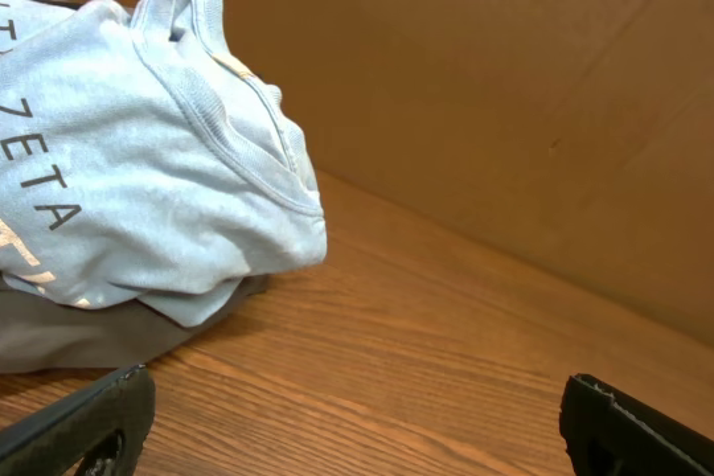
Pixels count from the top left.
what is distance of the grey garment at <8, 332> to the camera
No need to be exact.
Close to 19 cm.
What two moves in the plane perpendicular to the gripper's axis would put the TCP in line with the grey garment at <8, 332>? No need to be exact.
You'd move 16 cm to the left and 5 cm down.
